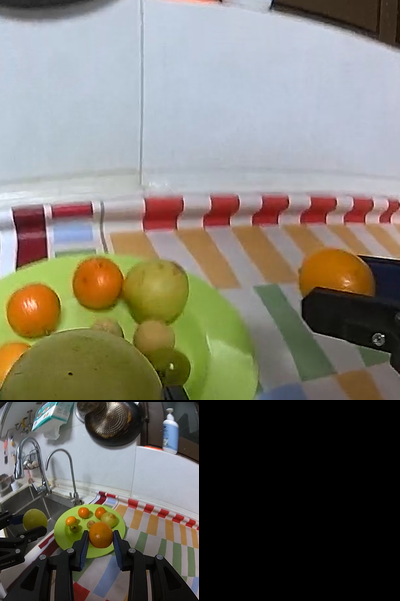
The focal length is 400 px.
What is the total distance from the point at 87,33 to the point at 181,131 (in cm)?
14.1

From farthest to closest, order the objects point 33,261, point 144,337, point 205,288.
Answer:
point 33,261, point 205,288, point 144,337

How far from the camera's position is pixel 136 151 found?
417 mm

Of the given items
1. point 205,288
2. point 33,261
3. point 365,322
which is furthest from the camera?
point 33,261

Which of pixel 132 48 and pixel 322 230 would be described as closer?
pixel 132 48

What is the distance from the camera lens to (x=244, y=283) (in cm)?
37.1

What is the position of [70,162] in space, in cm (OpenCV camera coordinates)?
(-13.0, -4.1, 39.5)

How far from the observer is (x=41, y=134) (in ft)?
1.22

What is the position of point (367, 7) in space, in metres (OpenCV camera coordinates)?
(0.264, -0.290, 0.512)

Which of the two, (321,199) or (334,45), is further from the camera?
(321,199)

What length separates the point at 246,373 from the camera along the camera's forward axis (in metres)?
0.25

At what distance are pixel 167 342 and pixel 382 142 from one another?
1.438 feet

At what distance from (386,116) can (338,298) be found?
1.493 feet

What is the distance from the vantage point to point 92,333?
10.3cm

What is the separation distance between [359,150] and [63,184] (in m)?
0.39

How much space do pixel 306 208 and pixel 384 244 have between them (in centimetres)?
12.6

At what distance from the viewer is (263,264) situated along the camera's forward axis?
1.339 feet

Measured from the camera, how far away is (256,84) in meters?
0.43

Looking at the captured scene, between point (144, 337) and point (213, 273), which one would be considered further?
point (213, 273)

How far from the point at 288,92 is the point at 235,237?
0.589 feet

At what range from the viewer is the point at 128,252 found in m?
0.39

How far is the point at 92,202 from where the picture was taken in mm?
394

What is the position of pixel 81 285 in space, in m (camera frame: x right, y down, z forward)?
(-0.089, 0.064, 0.288)
